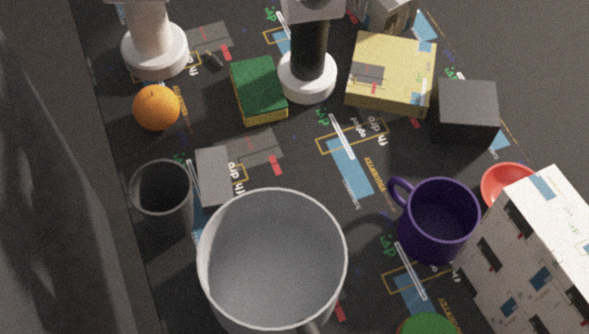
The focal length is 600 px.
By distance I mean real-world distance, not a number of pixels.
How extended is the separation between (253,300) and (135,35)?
0.409m

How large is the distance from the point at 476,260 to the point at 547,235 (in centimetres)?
14.5

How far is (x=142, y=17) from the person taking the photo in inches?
32.36

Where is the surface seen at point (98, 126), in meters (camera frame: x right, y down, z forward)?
(-0.593, -0.122, 1.828)

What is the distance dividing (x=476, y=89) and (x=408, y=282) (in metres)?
0.293

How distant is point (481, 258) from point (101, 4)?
0.715 metres

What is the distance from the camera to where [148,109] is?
82.5 centimetres

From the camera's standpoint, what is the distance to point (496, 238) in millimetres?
647

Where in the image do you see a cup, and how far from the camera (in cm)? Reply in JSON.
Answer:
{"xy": [164, 195], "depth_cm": 78.6}

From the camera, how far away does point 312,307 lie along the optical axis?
0.747 meters

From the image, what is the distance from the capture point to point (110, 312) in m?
1.223

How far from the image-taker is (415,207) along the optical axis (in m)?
0.817

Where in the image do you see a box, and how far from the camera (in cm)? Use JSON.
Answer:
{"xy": [464, 112], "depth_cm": 83.3}

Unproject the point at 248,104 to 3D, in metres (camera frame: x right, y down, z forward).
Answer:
(-0.065, -0.090, 0.863)

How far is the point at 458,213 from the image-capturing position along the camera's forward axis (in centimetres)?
79.8

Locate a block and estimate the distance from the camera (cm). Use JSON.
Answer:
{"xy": [214, 178], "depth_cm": 80.8}

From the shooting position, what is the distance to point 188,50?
931mm

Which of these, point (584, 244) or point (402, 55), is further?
point (402, 55)
